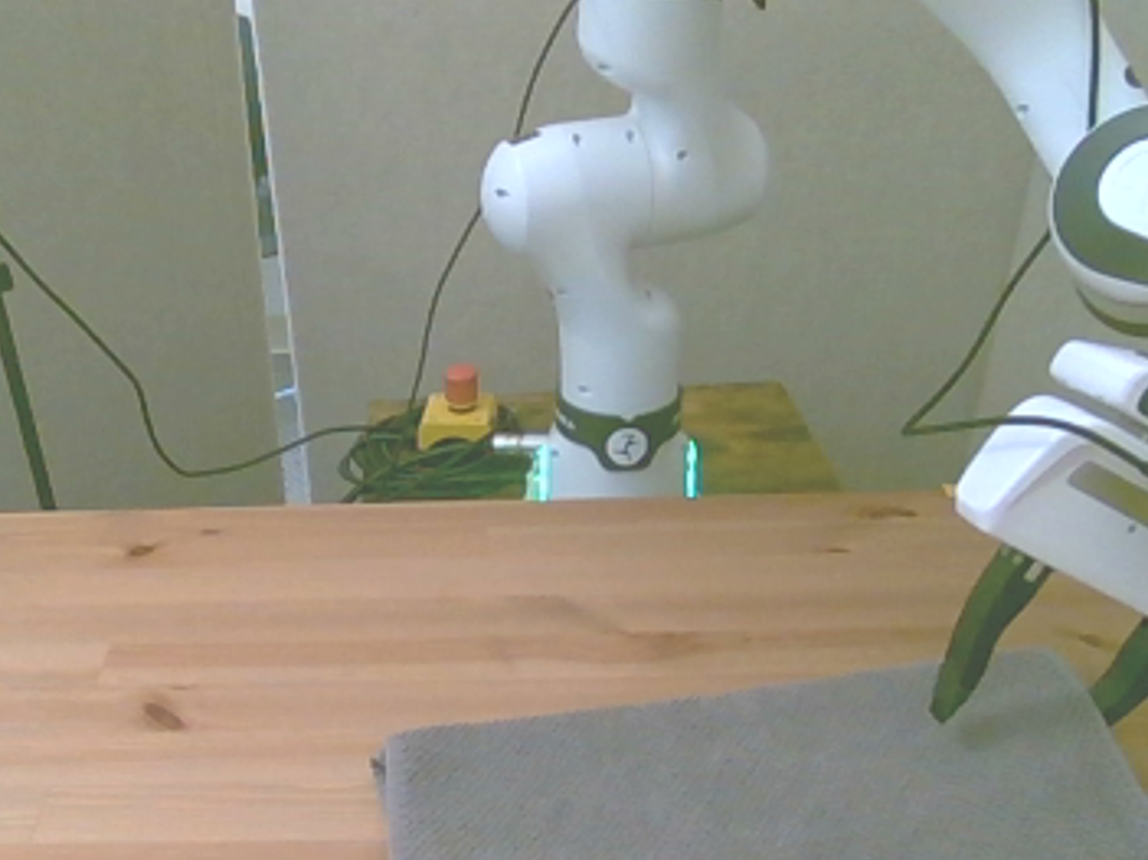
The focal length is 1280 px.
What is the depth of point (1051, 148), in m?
0.745
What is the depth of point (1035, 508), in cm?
62.5
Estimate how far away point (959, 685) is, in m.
0.670
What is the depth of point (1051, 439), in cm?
60.7
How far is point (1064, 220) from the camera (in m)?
0.637
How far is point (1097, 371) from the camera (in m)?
0.608
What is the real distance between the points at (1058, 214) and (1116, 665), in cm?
24.2
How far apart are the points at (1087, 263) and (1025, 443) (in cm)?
10.2
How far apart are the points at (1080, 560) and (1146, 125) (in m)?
0.209
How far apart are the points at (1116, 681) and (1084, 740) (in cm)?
3.6
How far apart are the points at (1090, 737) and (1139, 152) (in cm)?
30.1
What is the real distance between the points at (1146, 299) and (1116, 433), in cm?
9.7
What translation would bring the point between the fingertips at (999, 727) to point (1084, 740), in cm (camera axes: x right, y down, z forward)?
4.4, 0.7, -0.4
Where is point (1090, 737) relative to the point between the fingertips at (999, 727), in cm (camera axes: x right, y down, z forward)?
4.7, 0.5, -0.5
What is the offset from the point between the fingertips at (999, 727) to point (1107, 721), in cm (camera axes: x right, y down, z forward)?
5.5, -0.4, -0.8
